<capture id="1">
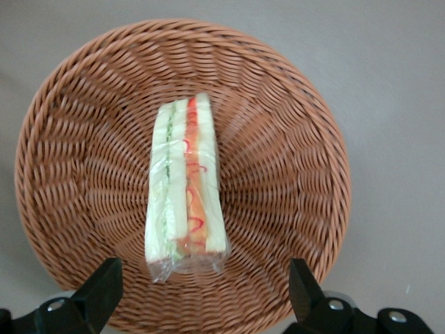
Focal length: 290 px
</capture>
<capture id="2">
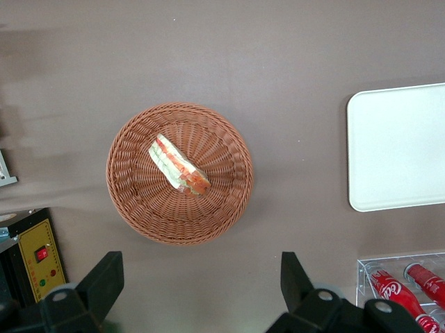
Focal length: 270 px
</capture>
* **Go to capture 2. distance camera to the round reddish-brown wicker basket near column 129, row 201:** 56.8 centimetres
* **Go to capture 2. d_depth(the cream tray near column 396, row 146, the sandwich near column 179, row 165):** 10.0 centimetres
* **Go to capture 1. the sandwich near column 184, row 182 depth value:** 20.1 centimetres
